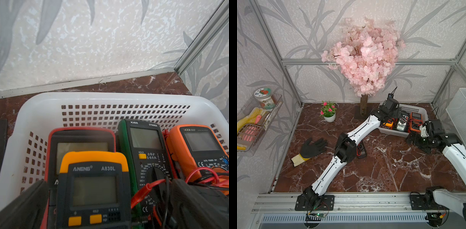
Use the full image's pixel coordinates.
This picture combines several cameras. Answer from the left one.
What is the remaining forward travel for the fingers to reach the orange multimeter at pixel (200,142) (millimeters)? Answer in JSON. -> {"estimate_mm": 108}
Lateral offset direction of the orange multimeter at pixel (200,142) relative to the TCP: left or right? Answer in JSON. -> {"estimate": "right"}
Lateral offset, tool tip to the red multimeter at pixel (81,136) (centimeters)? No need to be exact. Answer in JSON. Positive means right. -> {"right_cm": -3}
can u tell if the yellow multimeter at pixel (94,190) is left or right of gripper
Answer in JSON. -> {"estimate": "left"}
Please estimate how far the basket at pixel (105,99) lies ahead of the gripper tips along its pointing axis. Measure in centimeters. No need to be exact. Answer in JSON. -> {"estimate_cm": 13}
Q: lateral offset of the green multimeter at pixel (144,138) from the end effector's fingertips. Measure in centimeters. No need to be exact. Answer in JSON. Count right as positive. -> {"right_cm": 6}
